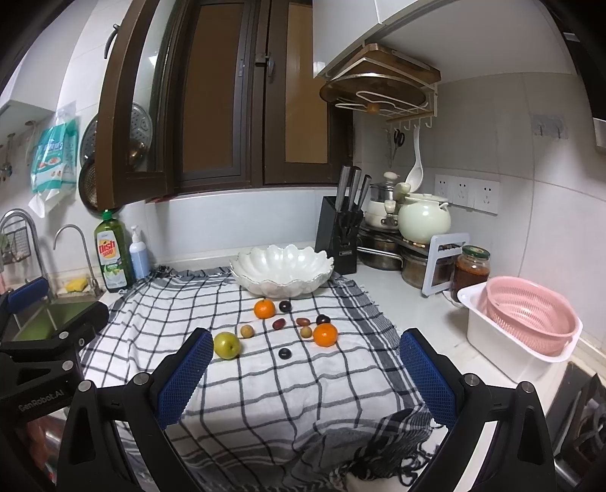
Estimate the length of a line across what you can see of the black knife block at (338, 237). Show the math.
Physical span ≈ 19.0 cm
Endpoints: (334, 269), (342, 206)
Span in the image = √((342 − 334)² + (269 − 206)²) = 64 px
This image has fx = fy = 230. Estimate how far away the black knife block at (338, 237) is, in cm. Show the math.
Distance from the camera = focal length × physical span ÷ span in the image = 230 × 19.0 ÷ 64 = 68.3 cm
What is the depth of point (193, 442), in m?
0.213
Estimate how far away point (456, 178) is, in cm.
58.5
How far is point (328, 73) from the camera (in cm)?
57.7
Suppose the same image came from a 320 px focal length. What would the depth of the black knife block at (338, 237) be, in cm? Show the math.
Distance from the camera = focal length × physical span ÷ span in the image = 320 × 19.0 ÷ 64 = 95.0 cm
